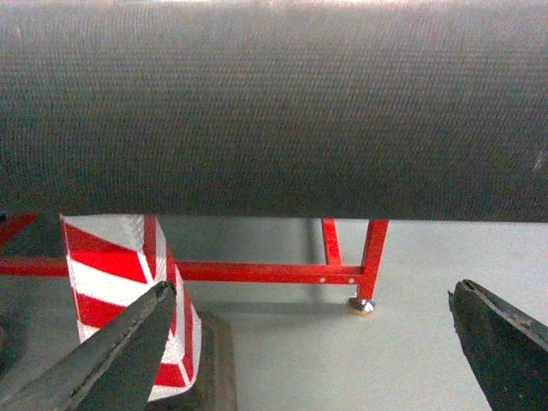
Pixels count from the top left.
[INFO] true distance the surface at (50, 184) to the surface at (27, 95) (millimeters): 31
[INFO] deeper object, the surface at (27, 95) vs the surface at (128, 396): surface at (27, 95)
[INFO] depth of the surface at (390, 77) (millimeters): 114
[INFO] the surface at (408, 134) distance from lens (millimeters): 119
[INFO] the surface at (168, 141) depth (from camera) (millimeters): 119
